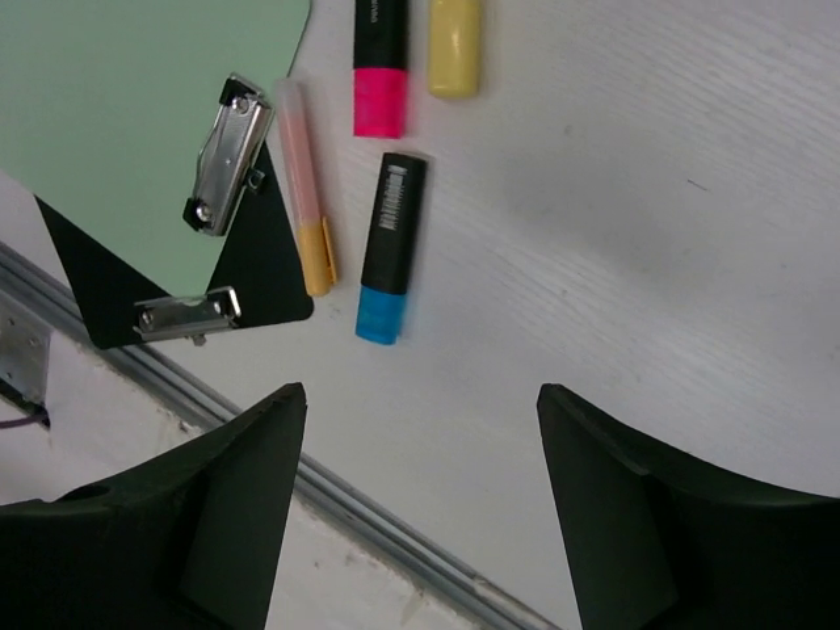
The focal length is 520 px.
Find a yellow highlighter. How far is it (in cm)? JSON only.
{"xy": [453, 19], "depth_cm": 22.6}
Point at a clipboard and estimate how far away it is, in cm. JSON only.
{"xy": [135, 145], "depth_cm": 32.5}
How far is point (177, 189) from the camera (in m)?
0.325
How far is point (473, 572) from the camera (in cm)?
34.7
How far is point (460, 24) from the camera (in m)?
0.226
